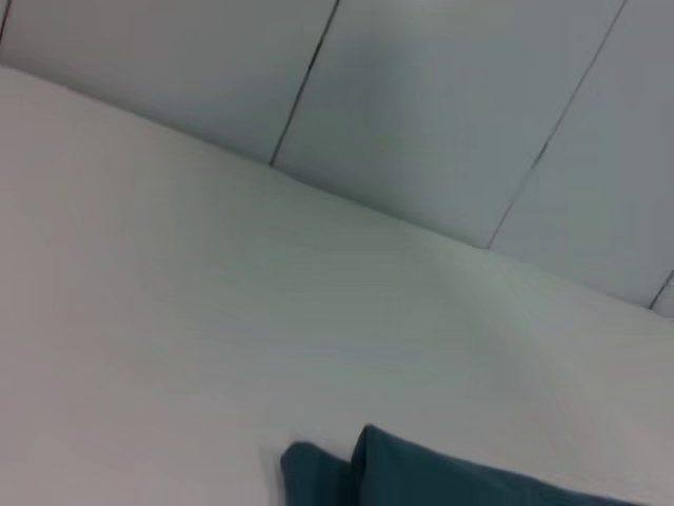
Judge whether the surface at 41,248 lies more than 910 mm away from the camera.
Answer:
nope
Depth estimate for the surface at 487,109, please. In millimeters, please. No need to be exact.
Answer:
979 mm
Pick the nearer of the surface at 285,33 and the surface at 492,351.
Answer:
the surface at 492,351
